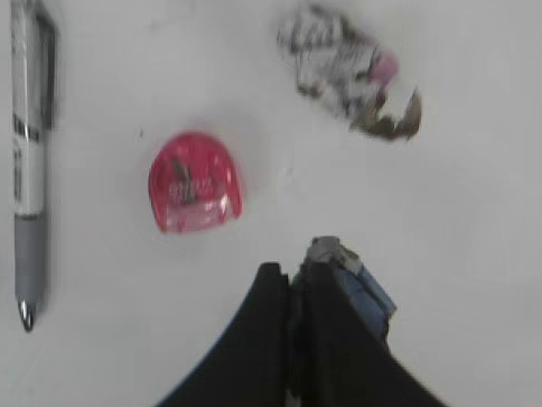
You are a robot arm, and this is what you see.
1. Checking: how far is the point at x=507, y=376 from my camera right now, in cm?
I'd say 29.2 cm.
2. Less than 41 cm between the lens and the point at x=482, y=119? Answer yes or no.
Yes.
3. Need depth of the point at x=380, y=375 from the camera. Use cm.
Close to 7.7 cm.
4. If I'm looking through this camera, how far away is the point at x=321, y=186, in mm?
The depth is 254 mm.
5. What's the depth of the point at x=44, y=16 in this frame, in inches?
8.7 in or so.
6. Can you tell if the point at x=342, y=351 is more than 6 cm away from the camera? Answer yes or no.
Yes.
